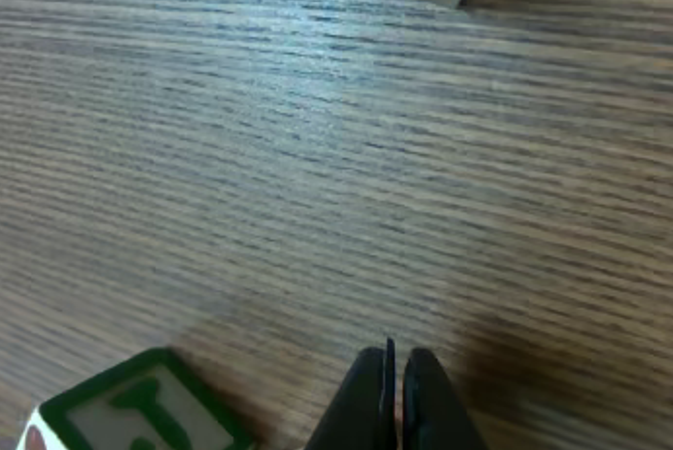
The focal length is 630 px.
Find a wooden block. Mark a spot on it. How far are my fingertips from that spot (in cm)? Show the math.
Where the fingertips would meet: at (397, 378), depth ≈ 9.5 cm
Wooden block: at (135, 437), depth ≈ 11.1 cm
Ahead = object depth − fingertip depth = 11.1 − 9.5 = 1.6 cm
Right of the fingertips ≈ -4.6 cm
Down from the fingertips ≈ 1.7 cm
Straight-line distance = √(ahead² + right² + down²) = √(1.6² + (-4.6)² + 1.7²) = 5.2 cm
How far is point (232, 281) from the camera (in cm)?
12.3
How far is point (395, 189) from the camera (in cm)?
10.7
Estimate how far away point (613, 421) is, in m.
0.095
